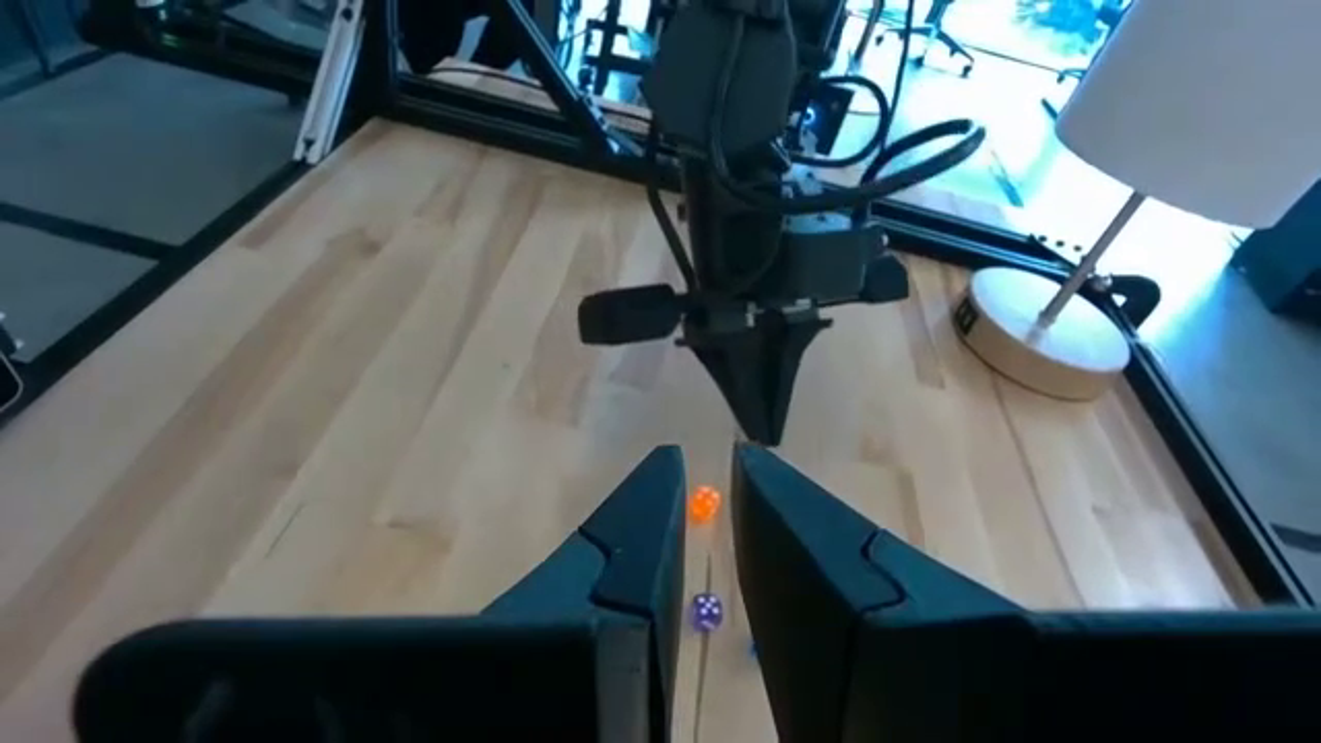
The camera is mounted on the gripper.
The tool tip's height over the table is 224 mm.
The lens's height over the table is 307 mm.
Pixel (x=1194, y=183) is 182 mm above the table.
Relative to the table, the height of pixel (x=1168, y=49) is 243 mm.
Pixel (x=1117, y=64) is 224 mm above the table.
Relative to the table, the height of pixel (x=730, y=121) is 205 mm.
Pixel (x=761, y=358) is 75 mm above the table.
